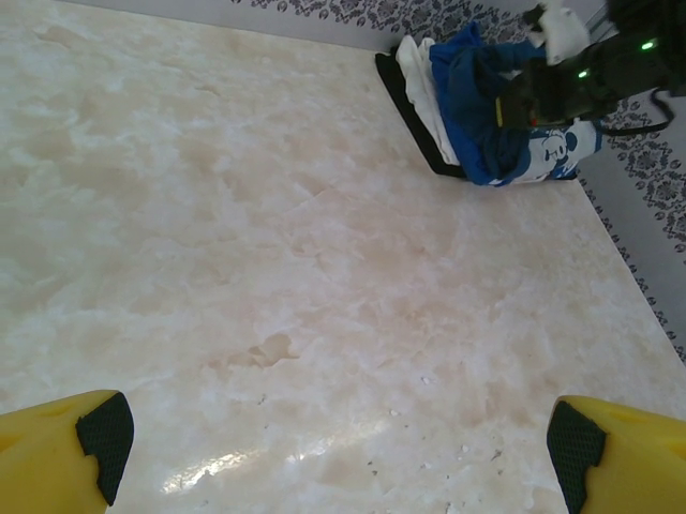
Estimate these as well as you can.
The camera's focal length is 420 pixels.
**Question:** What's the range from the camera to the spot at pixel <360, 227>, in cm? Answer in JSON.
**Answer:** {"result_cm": 48.1}

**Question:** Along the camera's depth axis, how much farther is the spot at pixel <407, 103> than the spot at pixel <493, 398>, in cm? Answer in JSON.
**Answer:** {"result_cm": 15.9}

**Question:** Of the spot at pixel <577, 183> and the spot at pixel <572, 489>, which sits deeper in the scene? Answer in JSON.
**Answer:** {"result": "spot at pixel <577, 183>"}

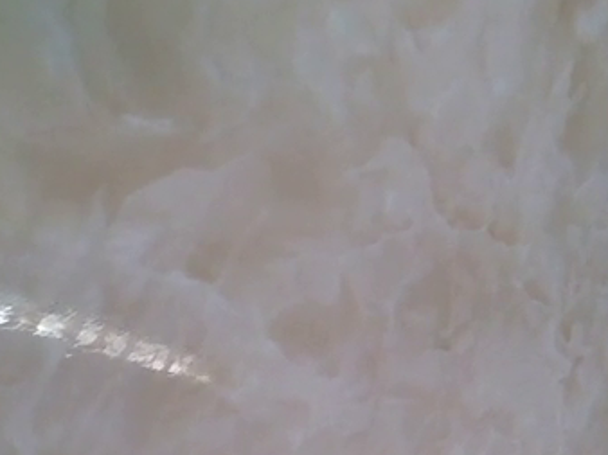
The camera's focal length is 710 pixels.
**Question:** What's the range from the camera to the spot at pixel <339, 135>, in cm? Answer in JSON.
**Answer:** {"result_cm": 20.4}

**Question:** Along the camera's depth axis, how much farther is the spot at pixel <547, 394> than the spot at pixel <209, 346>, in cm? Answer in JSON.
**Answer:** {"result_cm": 12.8}

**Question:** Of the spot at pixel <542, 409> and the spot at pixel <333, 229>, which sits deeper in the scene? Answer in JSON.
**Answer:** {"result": "spot at pixel <542, 409>"}

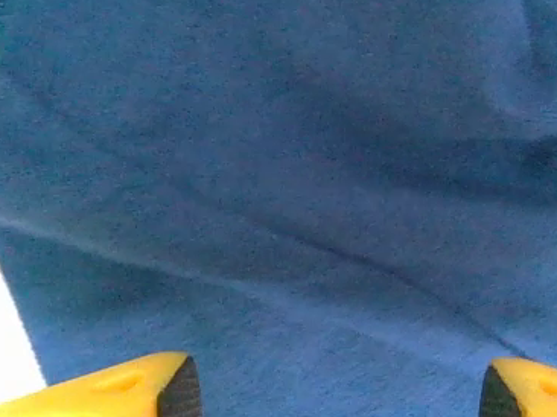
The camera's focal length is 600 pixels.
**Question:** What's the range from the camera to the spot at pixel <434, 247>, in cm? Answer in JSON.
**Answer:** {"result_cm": 11.7}

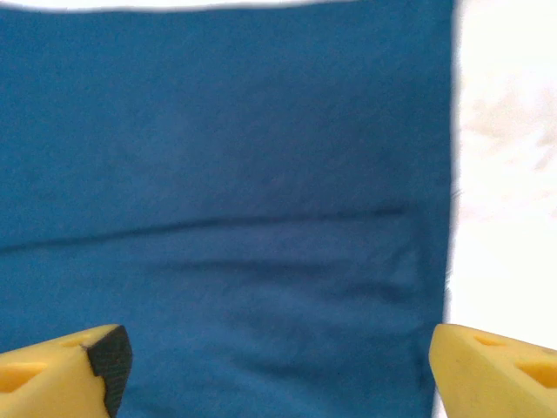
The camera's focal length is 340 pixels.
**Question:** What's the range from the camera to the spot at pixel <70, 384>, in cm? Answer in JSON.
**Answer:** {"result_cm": 6.9}

